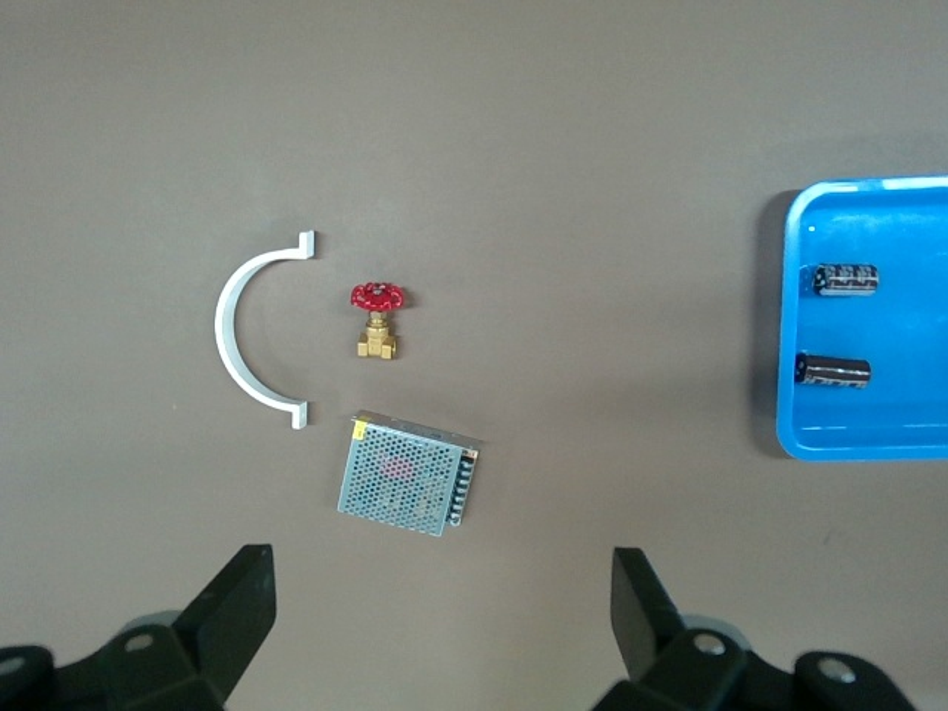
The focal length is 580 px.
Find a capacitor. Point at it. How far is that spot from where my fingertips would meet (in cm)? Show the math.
Where the fingertips would meet: pixel (442, 578), depth ≈ 16.4 cm
Capacitor: pixel (815, 369), depth ≈ 54.2 cm
Forward = object depth - fingertip depth = 54.2 - 16.4 = 37.8 cm
Right of the fingertips ≈ 33.0 cm
Down from the fingertips ≈ -5.5 cm
Distance = √(forward² + right² + down²) = √(37.8² + 33.0² + (-5.5)²) = 50.5 cm
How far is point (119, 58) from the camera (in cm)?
55.7
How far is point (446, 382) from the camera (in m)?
0.592
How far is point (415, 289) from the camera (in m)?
0.579
